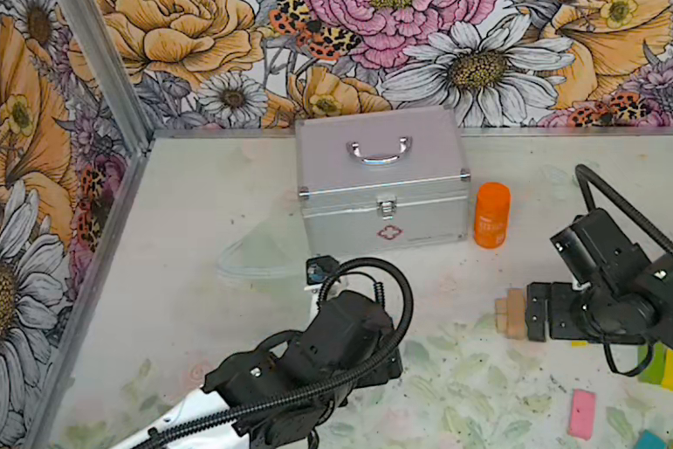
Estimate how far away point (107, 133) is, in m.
1.170
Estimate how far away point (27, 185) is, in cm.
93.3
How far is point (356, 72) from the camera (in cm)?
117.5
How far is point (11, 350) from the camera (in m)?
0.896
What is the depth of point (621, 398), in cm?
91.6
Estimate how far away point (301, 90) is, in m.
1.209
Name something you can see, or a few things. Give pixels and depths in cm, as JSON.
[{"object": "orange cylinder bottle", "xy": [491, 201], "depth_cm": 102.4}, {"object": "pink rectangular block", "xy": [582, 408], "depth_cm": 90.5}, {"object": "teal cube block", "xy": [646, 448], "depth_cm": 86.9}, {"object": "silver aluminium case", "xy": [389, 178], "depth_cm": 96.4}]
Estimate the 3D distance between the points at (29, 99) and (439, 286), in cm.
65.5
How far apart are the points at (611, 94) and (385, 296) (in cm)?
73.2
